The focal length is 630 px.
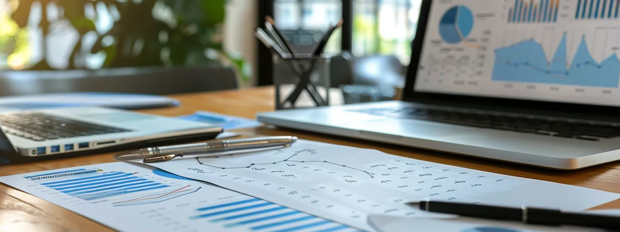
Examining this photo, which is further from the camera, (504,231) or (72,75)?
(72,75)

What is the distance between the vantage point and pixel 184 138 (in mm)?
743

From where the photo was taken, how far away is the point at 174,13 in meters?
3.39

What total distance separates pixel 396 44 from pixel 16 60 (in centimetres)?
272

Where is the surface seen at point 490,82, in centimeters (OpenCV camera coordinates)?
(26, -5, 94)

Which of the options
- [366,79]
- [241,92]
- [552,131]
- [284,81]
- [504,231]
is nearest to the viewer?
[504,231]

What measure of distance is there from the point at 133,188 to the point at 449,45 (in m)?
0.63

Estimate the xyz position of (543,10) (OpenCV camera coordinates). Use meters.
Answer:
(0.32, -0.15, 0.89)

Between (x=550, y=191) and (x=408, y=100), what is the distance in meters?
0.54

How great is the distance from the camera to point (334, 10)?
483 cm

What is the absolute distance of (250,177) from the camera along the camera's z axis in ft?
1.80

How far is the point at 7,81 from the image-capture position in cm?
152

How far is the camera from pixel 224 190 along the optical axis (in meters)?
0.50

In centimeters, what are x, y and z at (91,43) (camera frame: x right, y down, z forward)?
(-124, -41, 349)

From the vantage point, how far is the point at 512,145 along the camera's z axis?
63 cm

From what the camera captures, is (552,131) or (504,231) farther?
(552,131)

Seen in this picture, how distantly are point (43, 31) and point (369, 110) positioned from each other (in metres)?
2.74

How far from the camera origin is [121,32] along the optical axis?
341 cm

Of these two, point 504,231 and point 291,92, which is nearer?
point 504,231

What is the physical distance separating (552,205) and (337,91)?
1135mm

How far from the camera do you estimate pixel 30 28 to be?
3.97m

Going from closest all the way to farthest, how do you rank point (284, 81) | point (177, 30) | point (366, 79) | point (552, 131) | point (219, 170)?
point (219, 170)
point (552, 131)
point (284, 81)
point (366, 79)
point (177, 30)

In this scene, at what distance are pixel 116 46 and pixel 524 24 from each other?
2871mm
